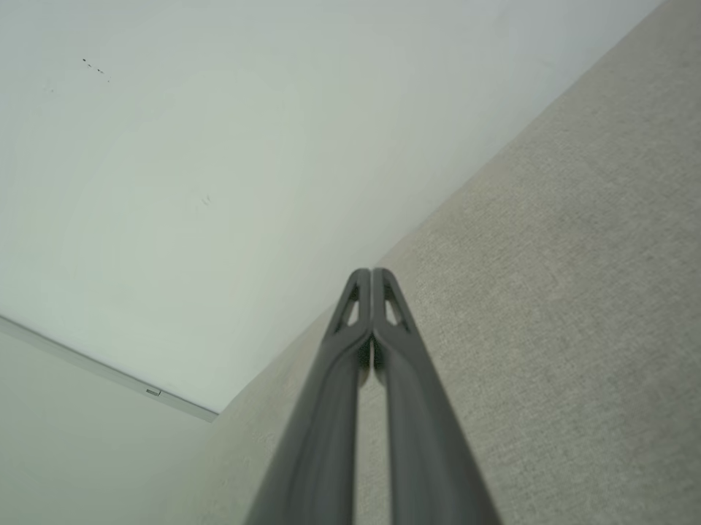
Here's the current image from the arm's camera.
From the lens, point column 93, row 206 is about 70.3cm away.
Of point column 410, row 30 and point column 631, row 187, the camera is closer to point column 631, row 187.
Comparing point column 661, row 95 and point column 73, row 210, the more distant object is point column 73, row 210.
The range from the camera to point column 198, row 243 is 73.5cm.
